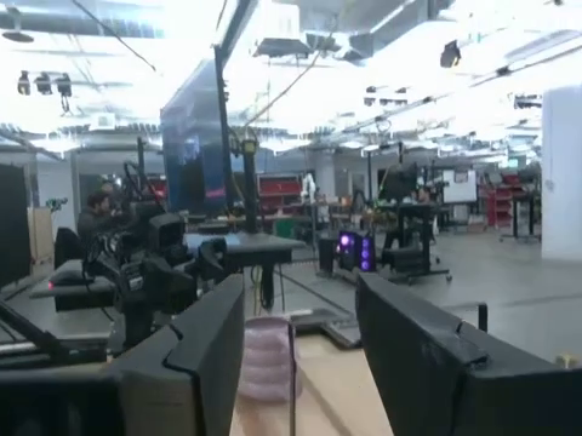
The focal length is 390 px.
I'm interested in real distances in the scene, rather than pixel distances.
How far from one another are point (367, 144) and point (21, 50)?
14.417ft

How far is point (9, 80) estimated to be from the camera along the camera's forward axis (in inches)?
171.66

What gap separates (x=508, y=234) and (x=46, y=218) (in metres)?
6.78

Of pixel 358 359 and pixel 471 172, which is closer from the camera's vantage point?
pixel 358 359

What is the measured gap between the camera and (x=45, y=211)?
5.07 metres

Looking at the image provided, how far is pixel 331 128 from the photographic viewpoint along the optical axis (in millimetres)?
5542

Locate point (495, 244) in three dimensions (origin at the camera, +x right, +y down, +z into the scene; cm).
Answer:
(304.2, 39.2, 609.8)

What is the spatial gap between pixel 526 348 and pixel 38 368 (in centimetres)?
320.0

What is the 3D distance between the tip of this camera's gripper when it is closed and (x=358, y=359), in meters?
0.27

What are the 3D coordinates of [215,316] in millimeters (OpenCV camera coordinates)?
(-15, 20, 77)

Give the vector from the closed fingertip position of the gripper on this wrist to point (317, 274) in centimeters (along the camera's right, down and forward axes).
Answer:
(34.3, 75.8, 536.3)

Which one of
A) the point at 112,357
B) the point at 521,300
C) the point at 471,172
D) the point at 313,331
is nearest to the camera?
the point at 112,357

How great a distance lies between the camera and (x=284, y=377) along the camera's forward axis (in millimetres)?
552

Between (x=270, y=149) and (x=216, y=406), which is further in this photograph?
(x=270, y=149)

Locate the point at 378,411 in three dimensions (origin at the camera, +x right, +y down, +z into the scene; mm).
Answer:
(58, 129, 266)

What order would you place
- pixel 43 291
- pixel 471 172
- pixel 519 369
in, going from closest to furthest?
pixel 519 369 → pixel 43 291 → pixel 471 172

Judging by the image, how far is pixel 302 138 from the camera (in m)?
5.50

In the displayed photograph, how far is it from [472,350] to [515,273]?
224.85 inches

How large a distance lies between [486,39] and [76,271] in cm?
496.4

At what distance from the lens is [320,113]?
17.775 ft

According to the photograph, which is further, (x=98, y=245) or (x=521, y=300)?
(x=521, y=300)

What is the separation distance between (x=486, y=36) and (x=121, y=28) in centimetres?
391.0

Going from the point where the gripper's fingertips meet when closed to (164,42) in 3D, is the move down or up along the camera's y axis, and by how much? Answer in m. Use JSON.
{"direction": "up", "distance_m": 1.909}

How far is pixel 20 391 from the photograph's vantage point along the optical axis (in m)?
0.03

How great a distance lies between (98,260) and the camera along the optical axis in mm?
872

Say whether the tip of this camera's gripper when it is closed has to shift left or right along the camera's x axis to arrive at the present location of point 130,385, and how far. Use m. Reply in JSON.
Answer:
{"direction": "left", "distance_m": 0.018}

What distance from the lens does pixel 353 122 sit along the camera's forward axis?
18.109 ft
